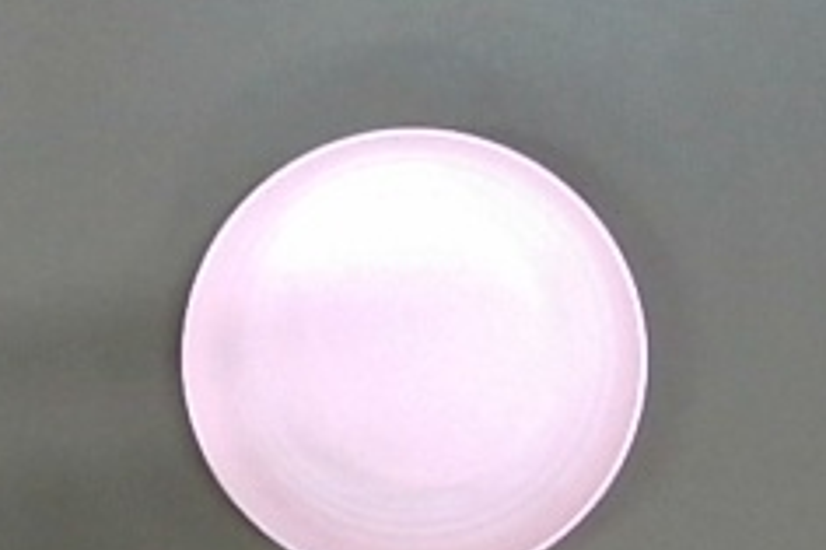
Prompt: Find the true width of the pink plate at [414, 320]. Report lengths in cm. A rough figure will do.
Response: 19 centimetres

Prompt: How far from the camera would you say the pink plate at [414, 320] is (cm)? A rough figure will do.
Response: 58 centimetres

